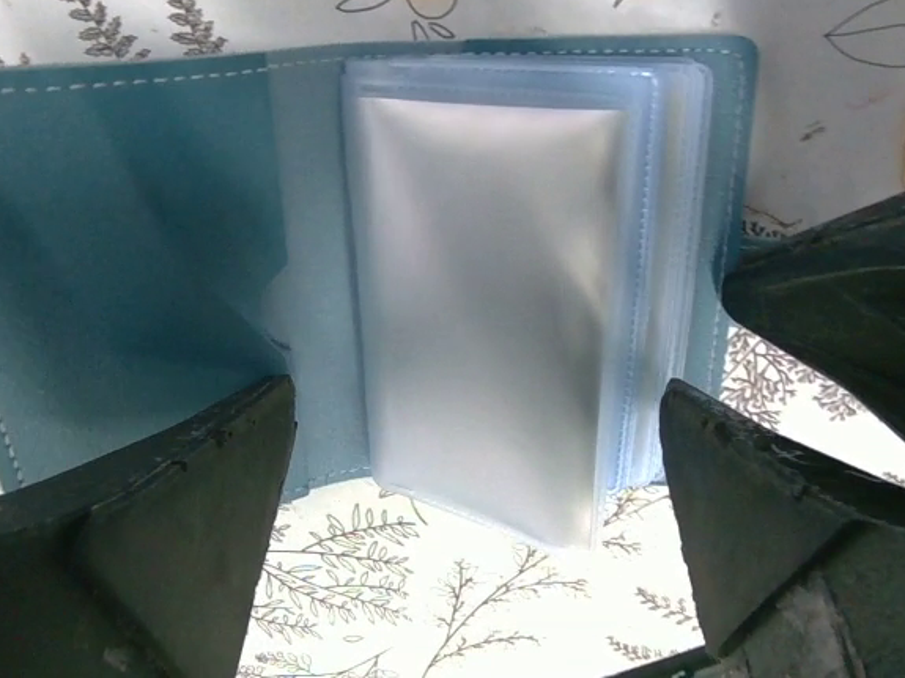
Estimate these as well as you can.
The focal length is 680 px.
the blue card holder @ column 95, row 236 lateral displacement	left by 70 millimeters
